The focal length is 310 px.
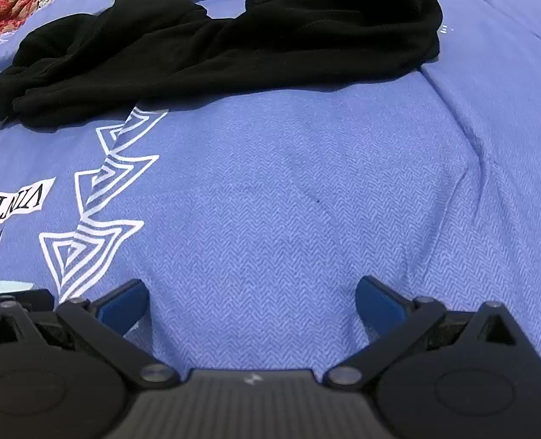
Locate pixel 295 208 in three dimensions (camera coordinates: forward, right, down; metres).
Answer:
(0.160, 0.012, -0.005)

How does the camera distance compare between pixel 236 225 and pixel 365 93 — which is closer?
pixel 236 225

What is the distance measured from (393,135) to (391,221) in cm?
6.1

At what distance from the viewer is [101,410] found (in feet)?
0.140

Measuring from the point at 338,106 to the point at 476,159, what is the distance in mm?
98

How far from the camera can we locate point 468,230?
0.146 meters

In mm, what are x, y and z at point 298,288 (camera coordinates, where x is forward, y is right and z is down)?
(139, 12, 30)

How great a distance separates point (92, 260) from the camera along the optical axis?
0.160 metres

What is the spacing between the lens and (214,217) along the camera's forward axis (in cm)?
16.4

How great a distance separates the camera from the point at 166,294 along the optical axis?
14.4 centimetres

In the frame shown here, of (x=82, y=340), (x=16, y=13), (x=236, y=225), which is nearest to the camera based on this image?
(x=82, y=340)

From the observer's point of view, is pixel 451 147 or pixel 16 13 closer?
pixel 451 147

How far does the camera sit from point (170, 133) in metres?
0.216

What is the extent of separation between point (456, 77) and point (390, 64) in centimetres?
5.6

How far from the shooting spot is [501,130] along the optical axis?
170 millimetres

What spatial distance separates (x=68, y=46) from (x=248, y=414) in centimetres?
48.5

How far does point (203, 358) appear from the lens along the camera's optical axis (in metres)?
0.126

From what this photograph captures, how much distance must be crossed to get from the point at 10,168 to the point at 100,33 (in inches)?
7.09

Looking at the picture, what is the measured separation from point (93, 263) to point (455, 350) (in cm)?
17.2

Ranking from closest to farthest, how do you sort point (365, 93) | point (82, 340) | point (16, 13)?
point (82, 340) < point (365, 93) < point (16, 13)

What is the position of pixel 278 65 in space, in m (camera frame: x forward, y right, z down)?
(0.227, 0.007, -0.118)

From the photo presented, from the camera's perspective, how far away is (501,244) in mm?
138

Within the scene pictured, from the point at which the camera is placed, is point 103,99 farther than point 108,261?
Yes
